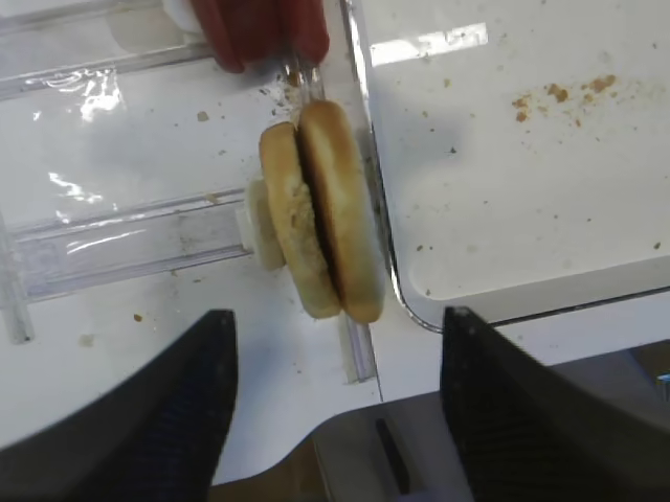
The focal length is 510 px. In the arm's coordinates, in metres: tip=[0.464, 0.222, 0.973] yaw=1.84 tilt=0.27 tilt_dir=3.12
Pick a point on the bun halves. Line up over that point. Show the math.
Bun halves: at (321, 209)
Going straight down, the gripper lands at: (322, 282)
Error right in the image: about -0.001 m
Error up in the image: about 0.027 m
Image right, in the arm's axes = (cos(yaw), sin(yaw)) = (cos(1.84), sin(1.84)) = (-0.266, 0.964)
Image up, in the arm's axes = (-sin(yaw), cos(yaw)) = (-0.964, -0.266)
Move = error right * image right + error up * image up = -0.001 * (-0.266, 0.964) + 0.027 * (-0.964, -0.266) = (-0.026, -0.008) m
Target = tip + move = (0.464, 0.222) + (-0.026, -0.008) = (0.438, 0.214) m
Length of the move = sqrt((-0.026)^2 + (-0.008)^2) = 0.027 m
Already lined up (within 0.02 m)? 0.027 >= 0.02, so no
